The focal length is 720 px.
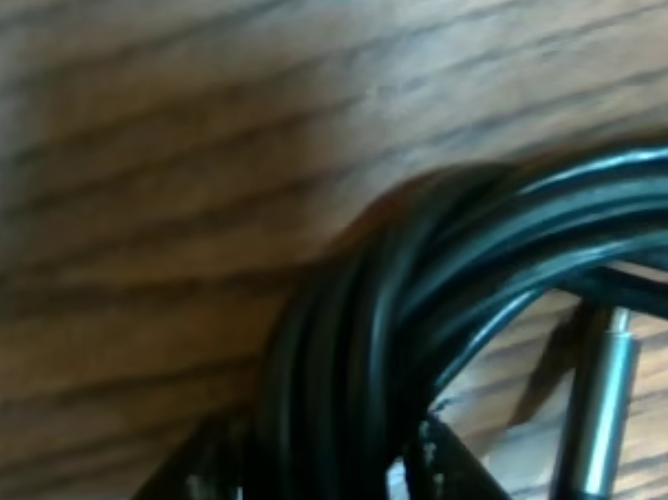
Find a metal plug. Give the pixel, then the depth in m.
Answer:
[596, 421], 0.100 m

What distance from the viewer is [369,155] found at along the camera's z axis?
9.2 centimetres

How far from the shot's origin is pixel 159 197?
89mm

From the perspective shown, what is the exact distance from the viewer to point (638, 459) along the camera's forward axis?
111mm

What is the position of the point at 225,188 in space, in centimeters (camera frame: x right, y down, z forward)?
(-1.4, -0.8, 9.0)

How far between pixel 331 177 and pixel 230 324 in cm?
2.4

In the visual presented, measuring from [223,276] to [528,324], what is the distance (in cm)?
4.3

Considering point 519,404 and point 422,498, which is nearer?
point 422,498

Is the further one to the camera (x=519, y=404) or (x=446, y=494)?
(x=519, y=404)

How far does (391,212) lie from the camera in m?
0.094

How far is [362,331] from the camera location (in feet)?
0.286

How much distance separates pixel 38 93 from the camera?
0.276 feet

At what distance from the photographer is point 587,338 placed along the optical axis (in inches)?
3.96

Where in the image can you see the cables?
[618,223]

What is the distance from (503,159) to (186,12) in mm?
45

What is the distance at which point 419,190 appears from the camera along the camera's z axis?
9.4cm

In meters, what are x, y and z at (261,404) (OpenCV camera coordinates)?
(-0.009, 0.019, 0.090)

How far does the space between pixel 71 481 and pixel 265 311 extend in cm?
3.5
